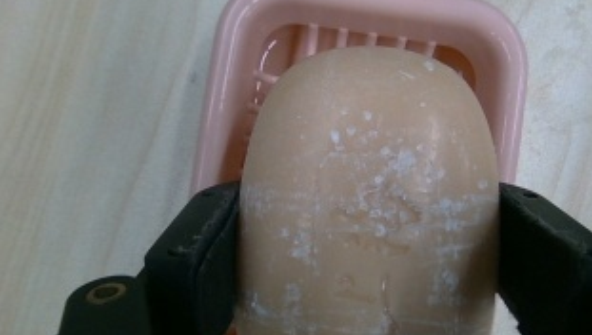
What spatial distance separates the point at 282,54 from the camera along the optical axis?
0.437 feet

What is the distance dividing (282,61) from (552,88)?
0.306 feet

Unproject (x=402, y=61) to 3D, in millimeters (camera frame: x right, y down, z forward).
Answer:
(21, -21, 81)

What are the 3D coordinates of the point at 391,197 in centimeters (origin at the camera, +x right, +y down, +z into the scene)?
(1.7, 0.5, 7.2)

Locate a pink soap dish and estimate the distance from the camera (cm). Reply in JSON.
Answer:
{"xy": [238, 78], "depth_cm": 11.6}

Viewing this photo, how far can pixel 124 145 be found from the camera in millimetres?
147

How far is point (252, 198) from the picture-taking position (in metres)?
0.080

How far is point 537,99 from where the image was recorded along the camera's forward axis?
0.137 m

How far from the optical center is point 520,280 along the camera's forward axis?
0.077 m

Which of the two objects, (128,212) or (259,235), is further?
(128,212)

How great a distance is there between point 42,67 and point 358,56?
0.398 ft

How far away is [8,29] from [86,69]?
0.031m

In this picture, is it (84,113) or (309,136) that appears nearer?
(309,136)

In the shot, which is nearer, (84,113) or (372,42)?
(372,42)

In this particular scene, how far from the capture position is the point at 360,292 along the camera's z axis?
0.071 meters

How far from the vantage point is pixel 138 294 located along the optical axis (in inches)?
2.60

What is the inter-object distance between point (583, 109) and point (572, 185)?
0.027 meters

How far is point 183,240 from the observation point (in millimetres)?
71
